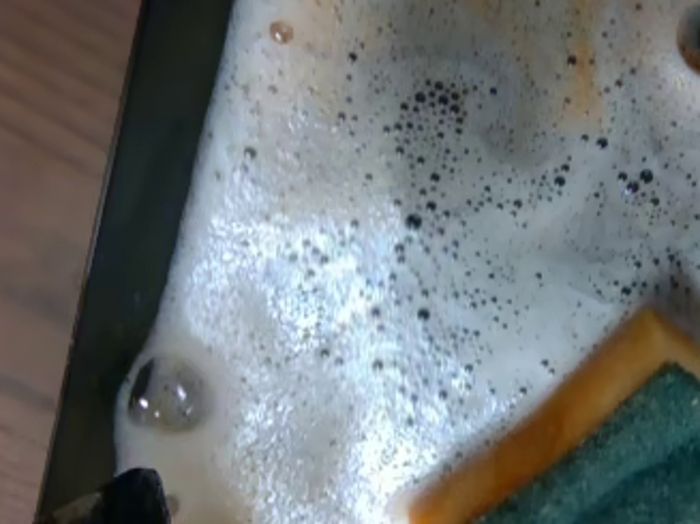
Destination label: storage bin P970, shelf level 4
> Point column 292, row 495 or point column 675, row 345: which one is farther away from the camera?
point column 292, row 495
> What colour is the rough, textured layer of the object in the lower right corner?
Dark green
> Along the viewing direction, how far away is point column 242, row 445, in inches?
8.2 in
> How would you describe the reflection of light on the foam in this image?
The foam shows bright, glaring white highlights.
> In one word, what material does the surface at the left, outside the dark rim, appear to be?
Wood
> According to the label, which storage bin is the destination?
The destination is storage bin P970.
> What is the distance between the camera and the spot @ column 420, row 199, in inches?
6.9 in
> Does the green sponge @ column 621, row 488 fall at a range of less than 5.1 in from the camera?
no
